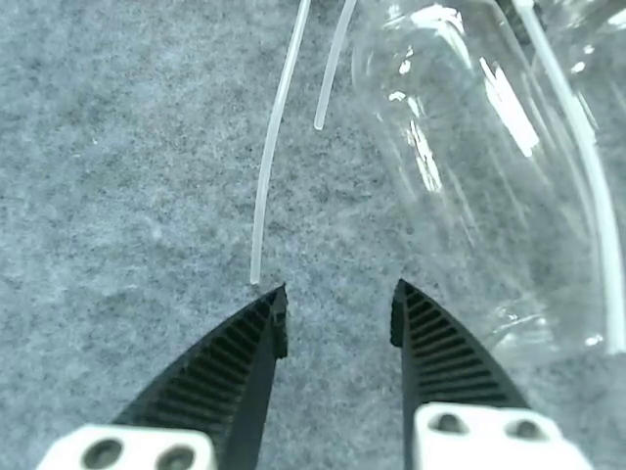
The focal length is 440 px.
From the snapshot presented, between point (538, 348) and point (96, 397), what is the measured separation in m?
0.134

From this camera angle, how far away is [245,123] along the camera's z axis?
0.464 feet

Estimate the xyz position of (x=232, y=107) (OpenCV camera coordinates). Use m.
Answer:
(-0.026, -0.041, 0.142)

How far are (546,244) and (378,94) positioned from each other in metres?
0.068

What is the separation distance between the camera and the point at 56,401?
0.454 ft

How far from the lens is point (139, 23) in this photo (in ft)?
0.481

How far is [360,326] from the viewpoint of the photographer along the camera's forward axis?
0.134 meters

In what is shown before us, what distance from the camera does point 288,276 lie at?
0.137 m

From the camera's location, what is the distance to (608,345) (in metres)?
0.128

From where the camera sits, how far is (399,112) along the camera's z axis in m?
0.138

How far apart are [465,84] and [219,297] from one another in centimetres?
10.1

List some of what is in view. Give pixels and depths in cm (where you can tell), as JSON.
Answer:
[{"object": "clear bottle", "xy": [469, 166]}, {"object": "thin dip tube", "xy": [265, 174], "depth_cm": 14.0}]

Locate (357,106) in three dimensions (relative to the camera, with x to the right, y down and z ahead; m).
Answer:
(0.014, -0.040, 0.139)

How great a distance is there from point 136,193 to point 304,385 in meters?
0.080

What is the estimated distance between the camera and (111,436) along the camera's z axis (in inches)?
2.88
